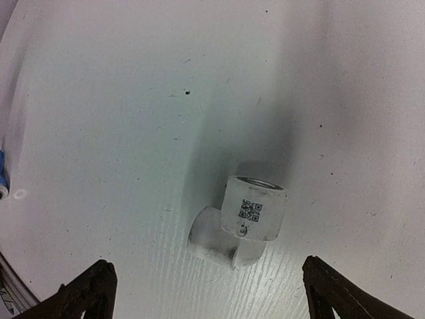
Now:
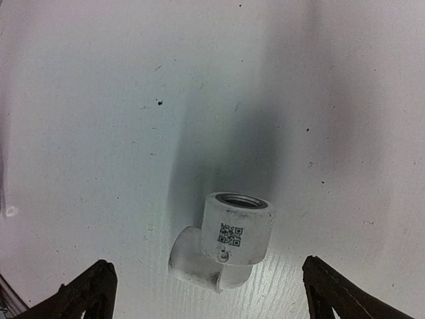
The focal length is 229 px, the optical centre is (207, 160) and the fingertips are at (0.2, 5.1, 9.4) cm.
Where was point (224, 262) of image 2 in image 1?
[242, 237]
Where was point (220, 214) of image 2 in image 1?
[243, 191]
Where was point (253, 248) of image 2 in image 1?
[269, 225]
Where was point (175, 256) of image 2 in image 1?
[195, 231]
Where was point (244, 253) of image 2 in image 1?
[261, 228]
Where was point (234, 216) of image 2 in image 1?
[255, 193]
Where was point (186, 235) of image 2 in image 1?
[206, 213]
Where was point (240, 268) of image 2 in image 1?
[256, 243]
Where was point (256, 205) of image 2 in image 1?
[273, 187]
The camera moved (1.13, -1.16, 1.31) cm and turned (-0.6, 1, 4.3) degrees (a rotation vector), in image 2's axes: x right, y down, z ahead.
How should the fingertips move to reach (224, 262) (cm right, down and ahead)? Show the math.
In image 1: (242, 237)
Lens distortion: too large to triangulate
Depth ~ 10.4 cm
Right of the camera ~ 0.8 cm
Down from the camera ~ 5.0 cm
From the fingertips = (right, down, depth) - fingertips = (0.8, 5.0, 10.4) - (0.2, 5.1, 9.4) = (0.6, -0.1, 1.0) cm
Would closing now pinch that exact spot? maybe
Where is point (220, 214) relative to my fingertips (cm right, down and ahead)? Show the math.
In image 1: (243, 191)
Lens distortion: small
Corrected for the turn = (243, 191) rotated by (0.6, -1, -4.3) degrees = (241, 186)
Disparity in y = 186 - 214 = -28 px
Pixels from centre = 186 - 160 = 26 px
Depth = (focal length * move down - pixels from centre * move ahead) / disparity = (229 * (-1.16) - 26 * 1.31) / (-28) = (-265.64 - 34.06) / (-28) = -299.7 / (-28) = 10.7 cm
Right of the camera = (x - centre x) * depth / focal length = (220 - 207) * 10.7 / 229 = 0.6 cm
Down from the camera = (y - centre y) * depth / focal length = (214 - 160) * 10.7 / 229 = 2.5 cm
From the fingertips = (right, down, depth) - fingertips = (0.6, 2.5, 10.7) - (0.2, 5.1, 9.4) = (0.4, -2.6, 1.3) cm
Would closing now pinch that exact spot? no
